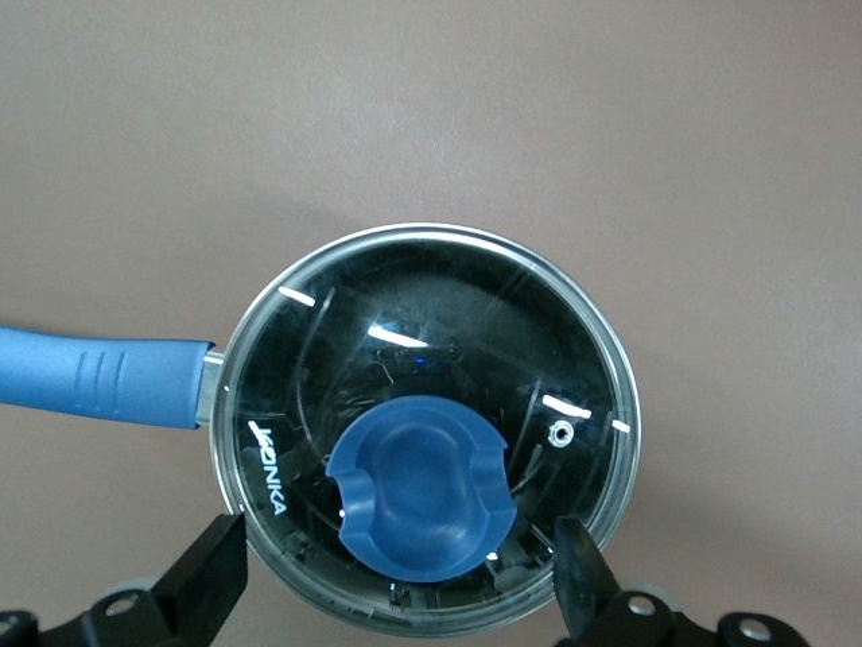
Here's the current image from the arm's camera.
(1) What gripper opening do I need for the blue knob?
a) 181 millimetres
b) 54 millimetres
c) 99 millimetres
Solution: b)
